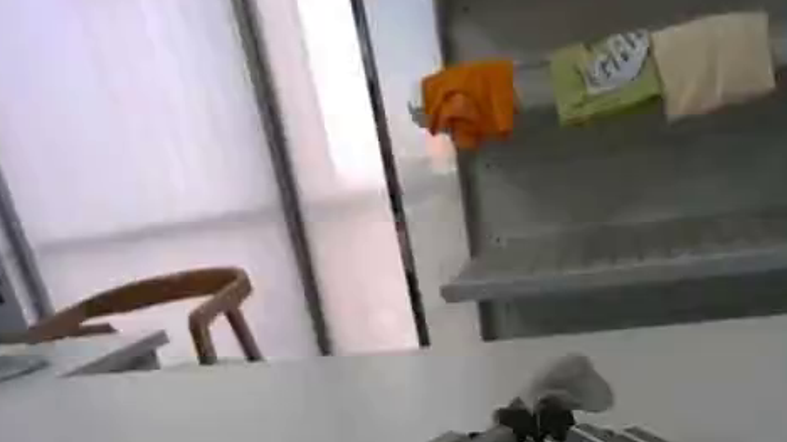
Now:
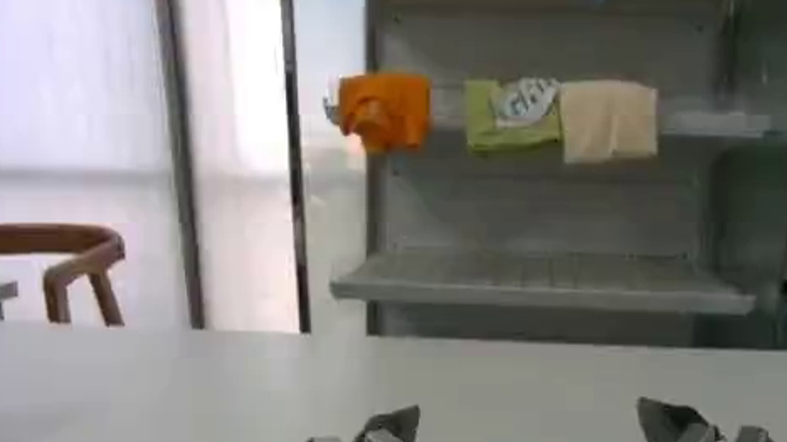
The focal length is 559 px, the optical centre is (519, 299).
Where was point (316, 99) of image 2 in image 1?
[402, 107]
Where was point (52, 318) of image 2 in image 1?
[201, 357]
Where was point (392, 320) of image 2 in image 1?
[505, 316]
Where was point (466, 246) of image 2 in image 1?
[571, 229]
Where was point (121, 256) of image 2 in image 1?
[250, 291]
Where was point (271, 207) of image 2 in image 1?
[374, 223]
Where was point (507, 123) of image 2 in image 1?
[599, 89]
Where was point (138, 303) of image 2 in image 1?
[270, 332]
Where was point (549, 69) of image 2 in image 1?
[637, 22]
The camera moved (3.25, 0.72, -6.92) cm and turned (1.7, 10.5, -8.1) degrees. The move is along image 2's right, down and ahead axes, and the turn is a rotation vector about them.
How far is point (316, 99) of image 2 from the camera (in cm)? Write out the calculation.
In image 1: (402, 107)
Lens distortion: small
With the camera's turn undone = (402, 107) rotated by (-1.7, -10.5, 8.1) degrees = (321, 93)
Disparity in y = 93 - 99 = -6 px, too small to triangulate
Depth ≈ 110.8 cm
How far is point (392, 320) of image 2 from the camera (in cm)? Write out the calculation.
In image 1: (505, 316)
Lens distortion: small
With the camera's turn undone = (505, 316) rotated by (-1.7, -10.5, 8.1) degrees = (398, 324)
Disparity in x = 398 - 392 = 6 px, too small to triangulate
Depth ≈ 153.4 cm
